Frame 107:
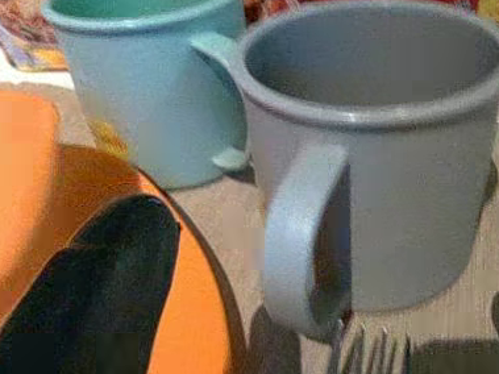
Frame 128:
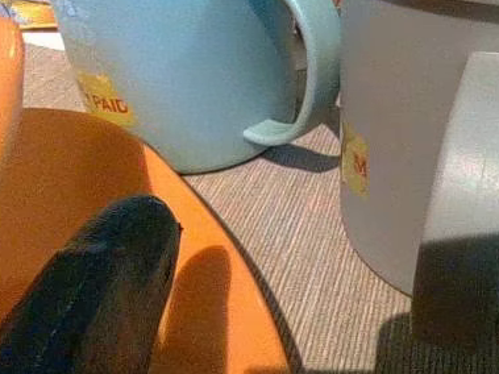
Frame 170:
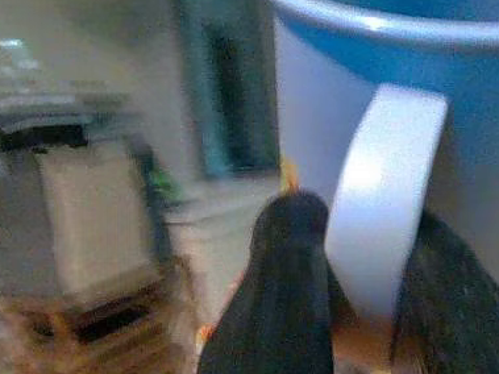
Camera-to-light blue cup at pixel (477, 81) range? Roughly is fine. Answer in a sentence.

From the lens, the light blue cup at pixel (477, 81) is about 8 centimetres away.

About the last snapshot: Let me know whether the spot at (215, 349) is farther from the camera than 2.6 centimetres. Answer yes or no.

yes

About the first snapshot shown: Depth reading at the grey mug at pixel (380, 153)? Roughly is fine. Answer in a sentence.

The camera is separated from the grey mug at pixel (380, 153) by 13 centimetres.

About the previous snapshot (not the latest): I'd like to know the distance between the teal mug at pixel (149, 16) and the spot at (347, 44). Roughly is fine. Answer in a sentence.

Taking depth into account, the teal mug at pixel (149, 16) and the spot at (347, 44) are 5 centimetres apart.

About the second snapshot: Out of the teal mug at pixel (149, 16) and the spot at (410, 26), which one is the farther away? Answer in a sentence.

Of the teal mug at pixel (149, 16) and the spot at (410, 26), the camera is farther from the teal mug at pixel (149, 16).

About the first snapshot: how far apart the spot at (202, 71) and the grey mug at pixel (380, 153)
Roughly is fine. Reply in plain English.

Straight-line distance, the spot at (202, 71) to the grey mug at pixel (380, 153): 10 centimetres.

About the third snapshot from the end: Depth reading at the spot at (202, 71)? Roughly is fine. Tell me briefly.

The spot at (202, 71) is at a depth of 20 centimetres.

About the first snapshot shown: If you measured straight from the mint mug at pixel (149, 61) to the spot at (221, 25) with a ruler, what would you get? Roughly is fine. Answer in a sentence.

A straight line from the mint mug at pixel (149, 61) to the spot at (221, 25) would be 3 centimetres long.

